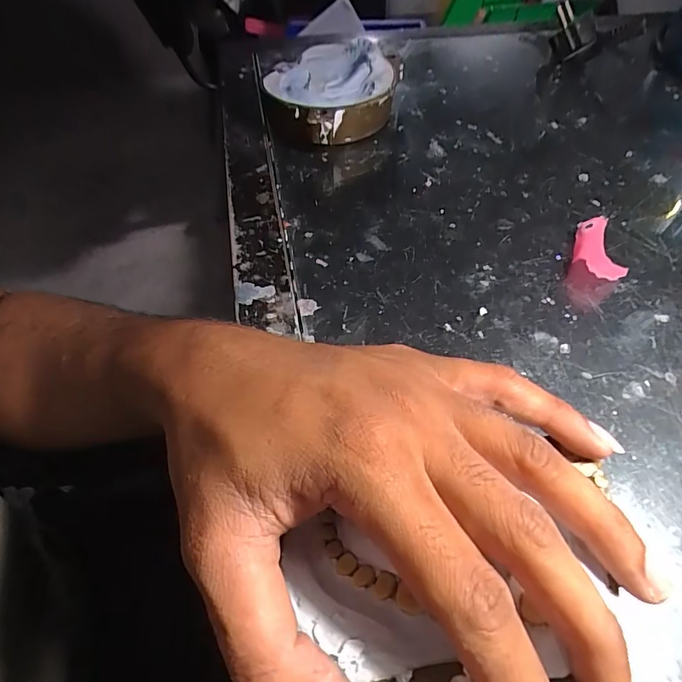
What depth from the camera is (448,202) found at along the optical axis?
28.1 cm

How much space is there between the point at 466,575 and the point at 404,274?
170 mm

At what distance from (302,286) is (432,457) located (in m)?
0.141

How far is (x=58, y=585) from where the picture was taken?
0.329 metres

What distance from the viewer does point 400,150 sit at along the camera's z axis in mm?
314

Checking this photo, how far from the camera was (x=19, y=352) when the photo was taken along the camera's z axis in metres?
0.243

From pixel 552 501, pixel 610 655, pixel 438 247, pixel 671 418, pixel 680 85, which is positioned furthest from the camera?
pixel 680 85

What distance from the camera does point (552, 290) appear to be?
0.794 ft

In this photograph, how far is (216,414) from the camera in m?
0.137

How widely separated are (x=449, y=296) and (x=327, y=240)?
8.1 cm

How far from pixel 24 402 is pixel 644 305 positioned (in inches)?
13.37

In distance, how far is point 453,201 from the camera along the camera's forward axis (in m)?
0.281

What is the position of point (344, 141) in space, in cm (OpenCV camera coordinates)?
(0.2, -14.5, 32.0)

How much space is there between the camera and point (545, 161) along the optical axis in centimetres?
31.1

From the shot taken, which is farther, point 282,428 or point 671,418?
point 671,418

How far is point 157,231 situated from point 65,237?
1.200 ft

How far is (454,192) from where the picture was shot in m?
0.287

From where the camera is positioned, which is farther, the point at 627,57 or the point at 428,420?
the point at 627,57

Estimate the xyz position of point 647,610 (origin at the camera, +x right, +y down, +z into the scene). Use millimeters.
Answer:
(107, 94, 155)

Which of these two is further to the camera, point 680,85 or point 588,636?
point 680,85

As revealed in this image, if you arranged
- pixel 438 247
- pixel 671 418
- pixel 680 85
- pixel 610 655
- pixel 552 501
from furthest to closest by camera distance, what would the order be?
pixel 680 85, pixel 438 247, pixel 671 418, pixel 552 501, pixel 610 655

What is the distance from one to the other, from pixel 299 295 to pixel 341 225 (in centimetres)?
6.0

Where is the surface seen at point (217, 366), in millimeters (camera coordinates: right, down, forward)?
(-42, 9, 150)
